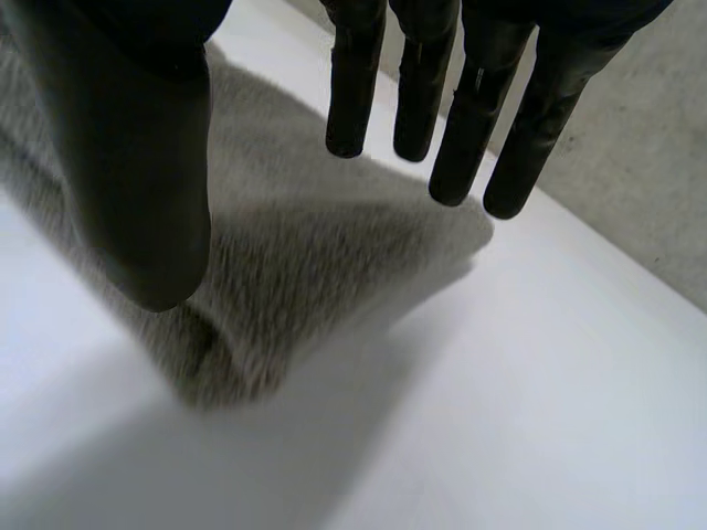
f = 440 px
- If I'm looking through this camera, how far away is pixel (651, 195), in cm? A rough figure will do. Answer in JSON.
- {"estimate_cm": 55}
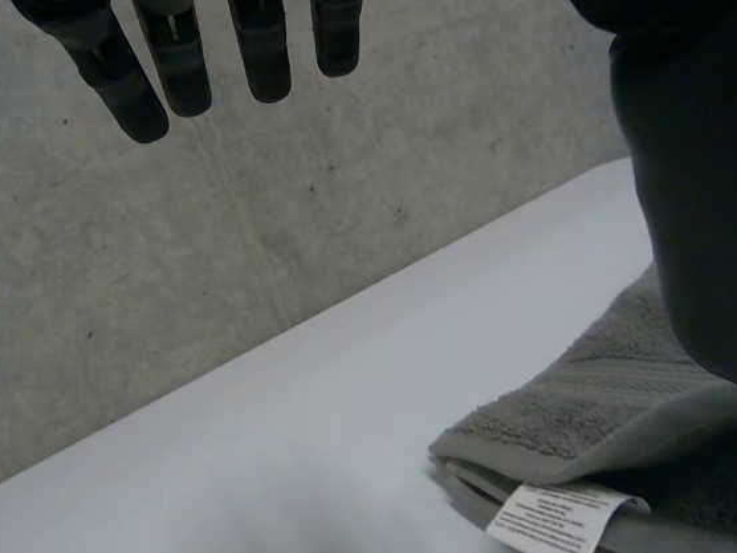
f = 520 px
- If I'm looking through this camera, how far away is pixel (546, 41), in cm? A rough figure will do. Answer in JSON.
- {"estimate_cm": 85}
